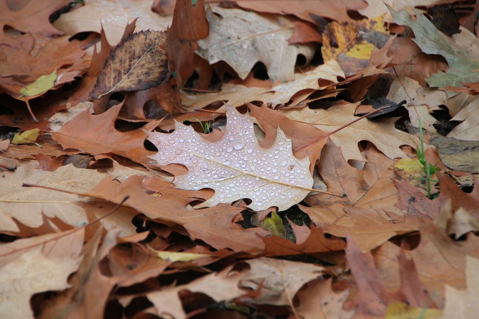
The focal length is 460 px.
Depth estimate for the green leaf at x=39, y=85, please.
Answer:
Depth: 43.5 centimetres.
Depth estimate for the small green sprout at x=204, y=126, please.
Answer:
Depth: 43.1 centimetres.
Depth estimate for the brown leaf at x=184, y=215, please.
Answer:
Depth: 32.9 centimetres.
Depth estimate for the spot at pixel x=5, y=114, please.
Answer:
Depth: 44.9 centimetres.
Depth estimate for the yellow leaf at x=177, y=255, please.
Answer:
Depth: 30.2 centimetres.
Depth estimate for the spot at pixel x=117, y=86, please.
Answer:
Depth: 42.3 centimetres.
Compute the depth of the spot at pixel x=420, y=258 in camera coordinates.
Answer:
Maybe 29.2 centimetres.
